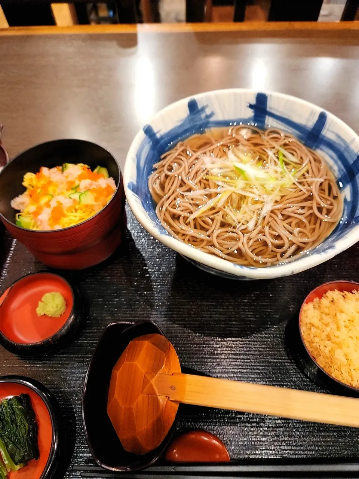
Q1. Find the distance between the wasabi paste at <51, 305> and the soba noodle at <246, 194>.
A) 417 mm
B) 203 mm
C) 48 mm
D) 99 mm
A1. B)

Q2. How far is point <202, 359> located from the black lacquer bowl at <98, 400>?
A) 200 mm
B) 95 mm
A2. B)

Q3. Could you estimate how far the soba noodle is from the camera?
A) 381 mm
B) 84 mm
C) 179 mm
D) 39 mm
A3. A)

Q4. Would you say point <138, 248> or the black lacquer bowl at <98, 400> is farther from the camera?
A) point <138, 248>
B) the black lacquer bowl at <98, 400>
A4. A)

